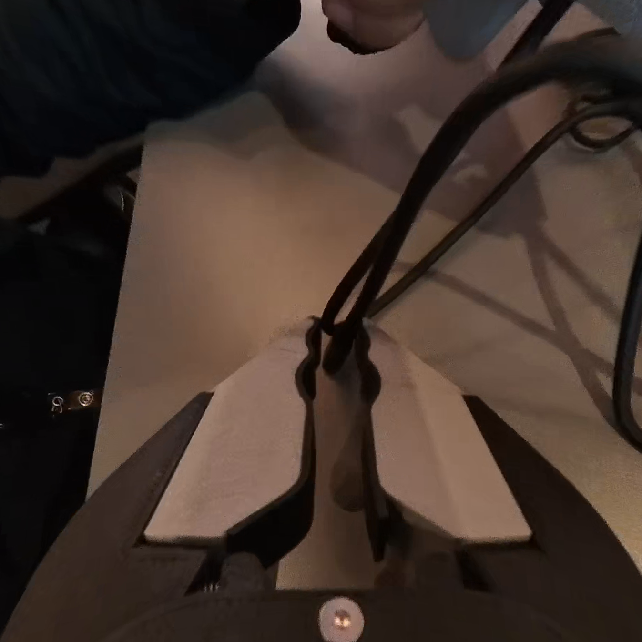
The depth at point [492, 331] is 14cm.
How much farther point [192, 108] is than point [510, 270] from the camera: 10cm.
Between point [35, 347] and point [414, 40], the one that lies farther from the camera is point [35, 347].
From the lens, point [214, 95] is about 24cm away.
Along the camera's viewing axis, point [611, 508] is 11cm out.
